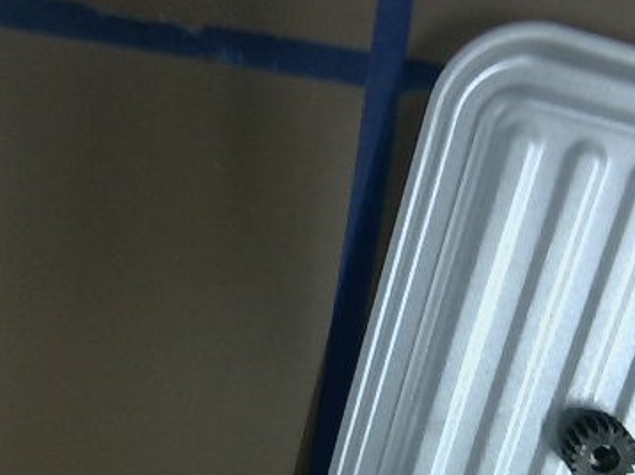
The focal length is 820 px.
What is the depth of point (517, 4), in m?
0.223
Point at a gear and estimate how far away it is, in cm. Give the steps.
Position in the image: (600, 451)
Edge pixels: (563, 433), (632, 468)
Apparent span = sqrt((632 - 563)**2 + (468 - 433)**2) = 77 px
Physical span ~ 2.3 cm
Depth = focal length * physical span / apparent span = 820 * 2.3 / 77 = 24.5 cm
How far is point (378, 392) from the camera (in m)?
0.250
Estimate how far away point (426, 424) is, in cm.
25.4
